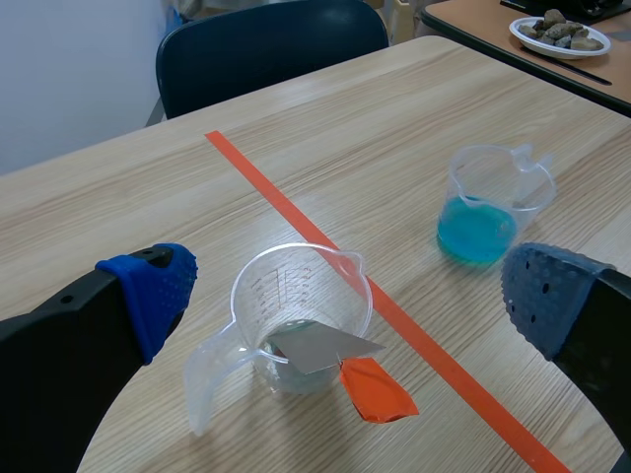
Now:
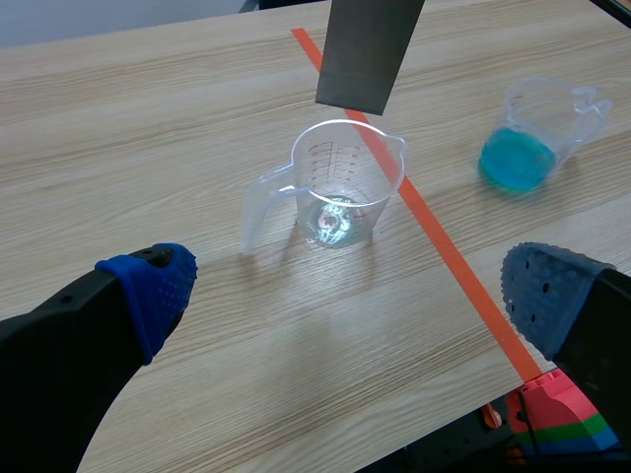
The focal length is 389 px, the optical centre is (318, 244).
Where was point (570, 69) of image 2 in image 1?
[491, 120]
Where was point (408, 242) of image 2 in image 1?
[390, 359]
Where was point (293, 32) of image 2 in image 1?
[207, 136]
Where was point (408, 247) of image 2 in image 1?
[392, 365]
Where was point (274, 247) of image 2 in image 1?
[234, 411]
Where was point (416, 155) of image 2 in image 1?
[370, 247]
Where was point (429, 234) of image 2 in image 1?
[410, 341]
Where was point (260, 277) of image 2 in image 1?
[225, 460]
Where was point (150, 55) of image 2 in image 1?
[46, 196]
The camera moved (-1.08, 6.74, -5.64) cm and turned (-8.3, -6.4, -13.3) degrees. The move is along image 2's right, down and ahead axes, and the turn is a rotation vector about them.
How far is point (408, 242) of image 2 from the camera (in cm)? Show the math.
In image 1: (390, 359)
Lens distortion: small
Without the rotation = (390, 359) rotated by (8.3, 6.4, 13.3) degrees = (410, 320)
Shift in y = 320 - 242 = 78 px
Pixels from centre = 320 - 244 = 76 px
Depth = (focal length · move down - pixels from centre · move ahead) / shift = (389 · 6.74 - 76 · (-5.64)) / 78 = (2621.86 - (-428.64)) / 78 = 3050.5 / 78 = 39.1 cm
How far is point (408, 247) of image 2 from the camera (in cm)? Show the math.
In image 1: (392, 365)
Lens distortion: small
Without the rotation = (392, 365) rotated by (8.3, 6.4, 13.3) degrees = (411, 326)
Shift in y = 326 - 247 = 79 px
Pixels from centre = 326 - 244 = 82 px
Depth = (focal length · move down - pixels from centre · move ahead) / shift = (389 · 6.74 - 82 · (-5.64)) / 79 = (2621.86 - (-462.48)) / 79 = 3084.34 / 79 = 39.0 cm
